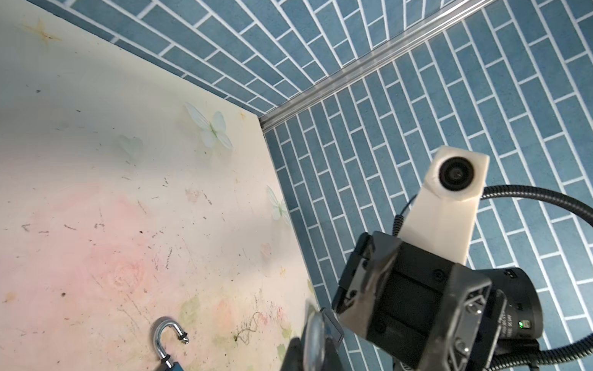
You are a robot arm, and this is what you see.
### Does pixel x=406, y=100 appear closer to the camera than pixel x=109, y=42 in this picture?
No

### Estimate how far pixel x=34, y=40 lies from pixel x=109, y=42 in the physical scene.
Estimated: 94 millimetres.

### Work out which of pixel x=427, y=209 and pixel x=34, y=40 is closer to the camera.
Looks like pixel x=427, y=209.

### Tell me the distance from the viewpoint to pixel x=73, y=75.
It's about 327 millimetres away.

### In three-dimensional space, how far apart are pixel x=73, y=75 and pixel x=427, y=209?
It's about 410 millimetres.

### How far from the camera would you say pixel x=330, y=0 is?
I'd say 461 millimetres.

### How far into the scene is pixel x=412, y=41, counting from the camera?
625 millimetres.

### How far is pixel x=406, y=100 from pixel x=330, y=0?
About 300 millimetres.

